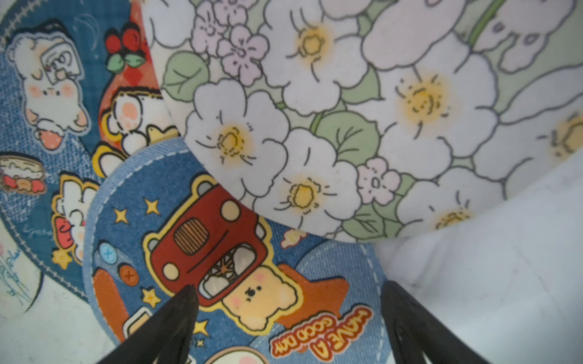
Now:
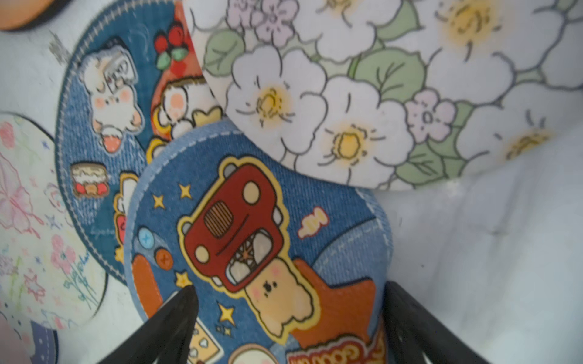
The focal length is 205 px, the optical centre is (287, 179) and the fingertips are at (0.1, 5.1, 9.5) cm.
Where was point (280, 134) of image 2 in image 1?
[240, 175]
